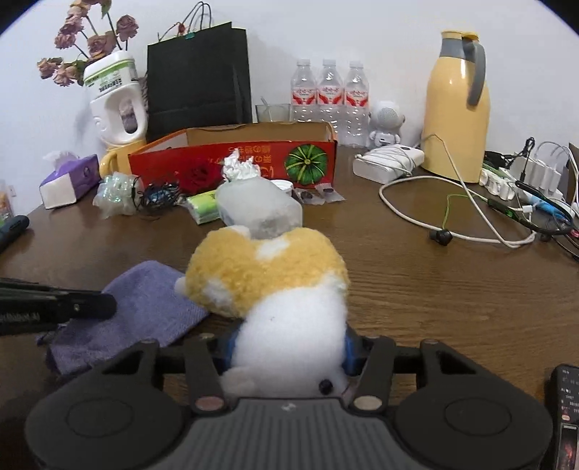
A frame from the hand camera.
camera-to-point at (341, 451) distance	4.1 centimetres
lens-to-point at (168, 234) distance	27.9 centimetres
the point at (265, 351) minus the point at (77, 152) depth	-66.1 centimetres
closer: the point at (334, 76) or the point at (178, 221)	The point at (178, 221)
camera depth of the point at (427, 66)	47.3 centimetres
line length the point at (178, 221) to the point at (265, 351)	25.5 centimetres
